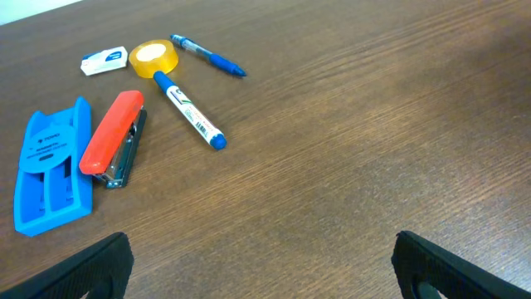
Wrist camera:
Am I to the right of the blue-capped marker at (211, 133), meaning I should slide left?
yes
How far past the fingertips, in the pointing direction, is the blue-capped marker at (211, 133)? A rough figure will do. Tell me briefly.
Close to 160 millimeters.
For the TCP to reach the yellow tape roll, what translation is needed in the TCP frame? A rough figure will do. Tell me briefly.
Roughly 134 millimeters left, 30 millimeters up and 265 millimeters forward.
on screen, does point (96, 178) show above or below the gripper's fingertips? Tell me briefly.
Point (96, 178) appears above the gripper's fingertips in the image.
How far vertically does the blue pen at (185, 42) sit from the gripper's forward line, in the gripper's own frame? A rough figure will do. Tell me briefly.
I'd say 44 millimeters up.
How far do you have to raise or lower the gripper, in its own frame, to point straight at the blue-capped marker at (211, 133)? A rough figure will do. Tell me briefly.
It's 24 millimeters down.
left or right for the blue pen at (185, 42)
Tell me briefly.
Pretty sure it's left.
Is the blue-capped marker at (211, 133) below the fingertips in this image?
No.
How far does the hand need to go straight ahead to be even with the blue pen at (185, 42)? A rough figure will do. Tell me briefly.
The blue pen at (185, 42) is 305 millimeters ahead.
